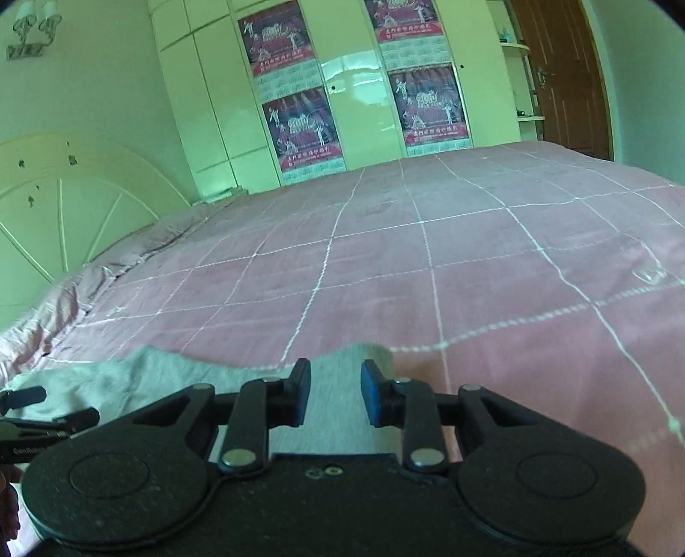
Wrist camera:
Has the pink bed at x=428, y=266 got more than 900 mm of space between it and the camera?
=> no
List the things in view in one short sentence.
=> There is a bed with a pink cover, a grey cloth, a headboard, glossy cabinets, four posters, a wall lamp, shelves, a brown door and a black gripper.
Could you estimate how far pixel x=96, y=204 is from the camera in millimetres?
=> 1094 mm
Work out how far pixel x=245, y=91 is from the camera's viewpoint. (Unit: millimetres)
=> 1613 mm
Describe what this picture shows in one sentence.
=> A black gripper is held over a grey cloth on a bed with a pink quilted cover, in a bedroom with glossy cabinets that have posters on them.
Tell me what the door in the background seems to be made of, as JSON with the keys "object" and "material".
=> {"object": "door", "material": "wood"}
